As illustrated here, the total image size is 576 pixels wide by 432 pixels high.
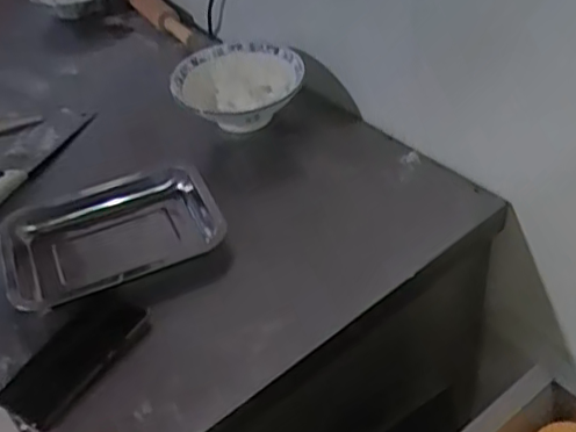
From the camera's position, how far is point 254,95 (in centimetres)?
108.4

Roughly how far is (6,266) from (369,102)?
1.845ft

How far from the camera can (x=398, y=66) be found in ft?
3.285

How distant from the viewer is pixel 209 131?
0.978 meters

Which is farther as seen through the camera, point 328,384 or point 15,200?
point 15,200

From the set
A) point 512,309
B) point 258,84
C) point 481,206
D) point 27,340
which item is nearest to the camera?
point 27,340

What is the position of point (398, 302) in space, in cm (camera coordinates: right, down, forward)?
(12.6, 9.8, 79.1)

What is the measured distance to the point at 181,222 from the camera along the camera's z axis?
87.0cm

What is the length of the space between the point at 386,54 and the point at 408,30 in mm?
54

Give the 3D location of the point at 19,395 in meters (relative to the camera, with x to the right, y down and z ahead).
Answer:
(-0.266, 0.178, 0.703)

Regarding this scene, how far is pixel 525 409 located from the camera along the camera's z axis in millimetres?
776

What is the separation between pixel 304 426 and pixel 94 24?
737 mm

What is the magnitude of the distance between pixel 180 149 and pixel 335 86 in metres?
0.240

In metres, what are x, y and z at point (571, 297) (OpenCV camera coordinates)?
(0.381, 0.110, 0.925)

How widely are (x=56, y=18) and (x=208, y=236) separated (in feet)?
1.902

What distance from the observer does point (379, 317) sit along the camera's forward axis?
78.1cm

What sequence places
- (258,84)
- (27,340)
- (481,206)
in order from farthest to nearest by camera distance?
(258,84) → (481,206) → (27,340)

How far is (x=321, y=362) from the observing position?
741 mm

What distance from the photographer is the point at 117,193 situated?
87.7 cm

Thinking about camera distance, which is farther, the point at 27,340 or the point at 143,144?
the point at 143,144

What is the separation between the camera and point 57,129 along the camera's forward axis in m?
1.063

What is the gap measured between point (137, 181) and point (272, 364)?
1.045 feet
